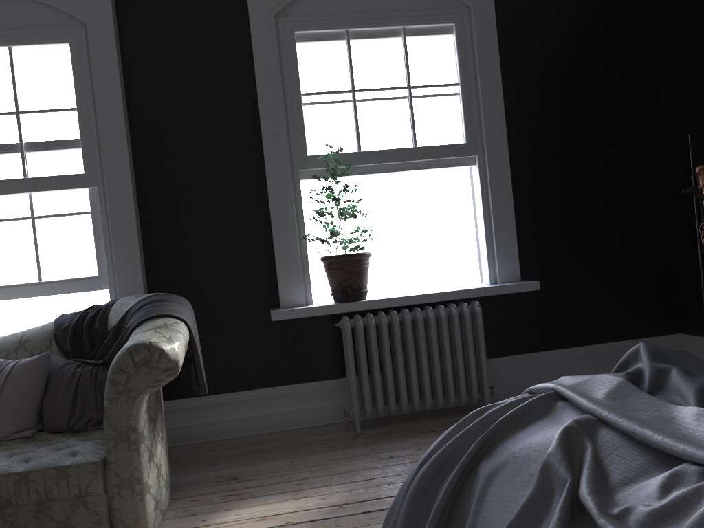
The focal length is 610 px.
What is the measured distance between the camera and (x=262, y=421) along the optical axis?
177 inches

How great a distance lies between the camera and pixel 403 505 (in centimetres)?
202

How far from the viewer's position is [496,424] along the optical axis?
6.43ft

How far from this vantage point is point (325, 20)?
4459 millimetres

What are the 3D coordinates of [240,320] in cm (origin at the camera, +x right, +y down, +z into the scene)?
(-82, 33, 451)

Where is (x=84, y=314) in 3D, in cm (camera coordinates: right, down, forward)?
(-163, 23, 371)

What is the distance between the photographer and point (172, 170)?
4422 mm

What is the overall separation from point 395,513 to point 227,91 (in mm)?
3403

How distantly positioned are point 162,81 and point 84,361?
2.13 meters

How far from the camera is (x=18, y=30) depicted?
13.6 ft

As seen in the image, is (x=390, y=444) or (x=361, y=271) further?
(x=361, y=271)

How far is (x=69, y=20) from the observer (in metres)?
4.22

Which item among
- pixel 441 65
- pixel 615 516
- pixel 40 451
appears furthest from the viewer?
pixel 441 65

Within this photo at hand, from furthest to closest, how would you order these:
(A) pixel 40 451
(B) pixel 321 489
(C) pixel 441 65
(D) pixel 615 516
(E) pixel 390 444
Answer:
(C) pixel 441 65 → (E) pixel 390 444 → (B) pixel 321 489 → (A) pixel 40 451 → (D) pixel 615 516

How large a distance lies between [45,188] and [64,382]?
1.56 m

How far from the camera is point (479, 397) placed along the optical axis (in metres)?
4.47

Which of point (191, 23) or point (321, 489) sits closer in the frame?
point (321, 489)

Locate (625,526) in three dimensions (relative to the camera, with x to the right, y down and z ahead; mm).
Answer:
(569, 521, 1269)

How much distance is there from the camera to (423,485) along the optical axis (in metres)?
2.03

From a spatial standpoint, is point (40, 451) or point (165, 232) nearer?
point (40, 451)

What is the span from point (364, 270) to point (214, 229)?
1.14 m

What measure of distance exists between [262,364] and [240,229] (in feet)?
3.31

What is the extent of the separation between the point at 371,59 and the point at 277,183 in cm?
117
